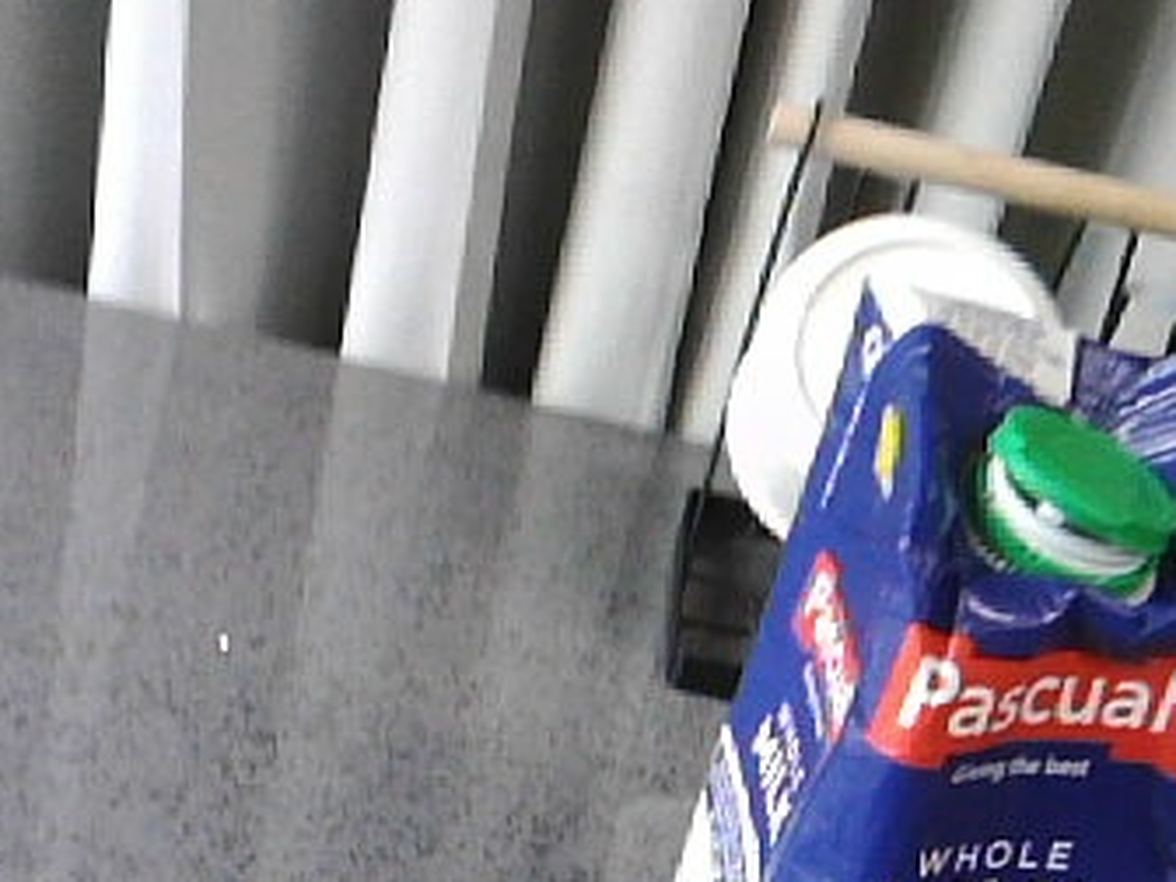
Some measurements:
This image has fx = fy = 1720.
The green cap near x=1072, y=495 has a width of 29 mm.
